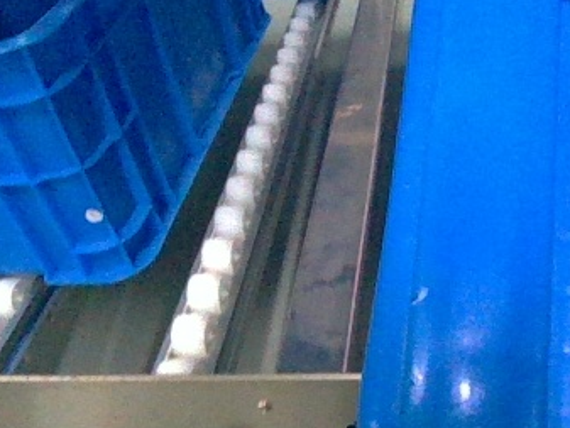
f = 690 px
<question>How far away does the roller track located at [229, 222] sit from the point where this was shot (centimetres)? Answer in JSON.</question>
<answer>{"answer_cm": 50.0}</answer>
<question>How far into the scene is the surface at [493, 178], counting from the camera (centimetres)? Answer in JSON.</question>
<answer>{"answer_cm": 7.5}</answer>
<question>The surface at [202, 247] is less than 40 centimetres from camera, true? Answer in JSON.</question>
<answer>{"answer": false}</answer>
